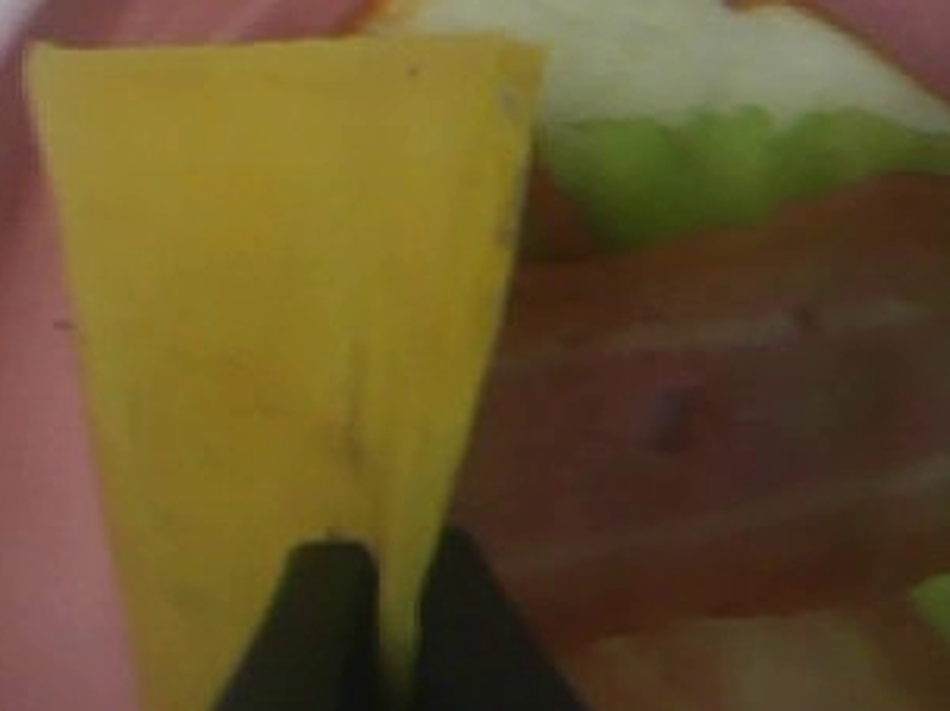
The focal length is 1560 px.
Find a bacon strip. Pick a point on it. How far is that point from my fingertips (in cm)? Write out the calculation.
Where the fingertips would meet: pixel (356, 649), depth ≈ 12.0 cm
Bacon strip: pixel (901, 380), depth ≈ 17.0 cm
Forward = object depth - fingertip depth = 17.0 - 12.0 = 5.0 cm
Right of the fingertips ≈ 5.9 cm
Down from the fingertips ≈ -1.6 cm
Total distance = sqrt(forward^2 + right^2 + down^2) = sqrt(5.0^2 + 5.9^2 + (-1.6)^2) = 7.9 cm
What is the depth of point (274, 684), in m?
0.09
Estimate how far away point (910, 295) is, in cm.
17.0
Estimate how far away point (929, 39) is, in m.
0.20
